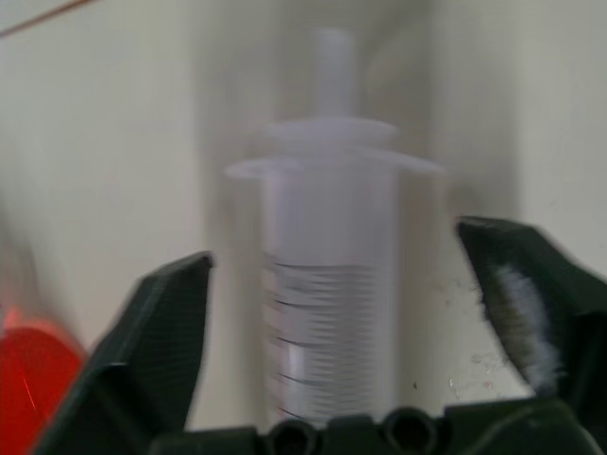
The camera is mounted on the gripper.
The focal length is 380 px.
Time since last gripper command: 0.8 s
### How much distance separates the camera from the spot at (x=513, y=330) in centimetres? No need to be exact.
approximately 8 centimetres

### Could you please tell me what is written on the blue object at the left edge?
The object at the left edge is actually red, not blue, and no writing can be made out on it.

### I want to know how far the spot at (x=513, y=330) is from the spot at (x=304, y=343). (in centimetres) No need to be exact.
approximately 5 centimetres

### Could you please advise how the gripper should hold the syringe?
Grip it gently around the sides of its barrel, taking care not to push the plunger.

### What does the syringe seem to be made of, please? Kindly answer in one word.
Plastic

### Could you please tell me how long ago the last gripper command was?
0.8 s ago

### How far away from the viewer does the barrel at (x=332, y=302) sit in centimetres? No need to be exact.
approximately 10 centimetres

